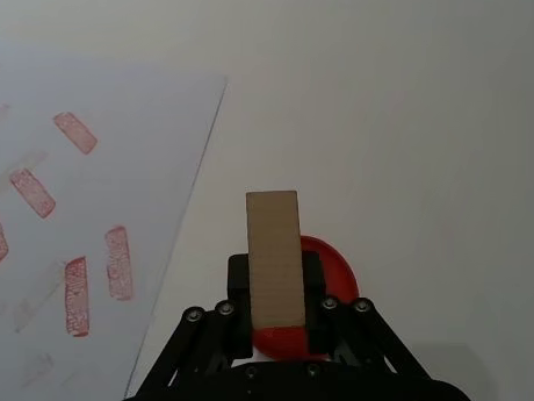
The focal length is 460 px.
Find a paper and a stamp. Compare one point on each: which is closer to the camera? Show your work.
Paper: at (48, 163), depth ~ 29.1 cm
Stamp: at (120, 265), depth ~ 25.7 cm
Comparison: 25.7 < 29.1
Answer: stamp
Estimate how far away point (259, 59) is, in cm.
31.7
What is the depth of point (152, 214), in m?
0.27
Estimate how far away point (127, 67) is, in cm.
32.3
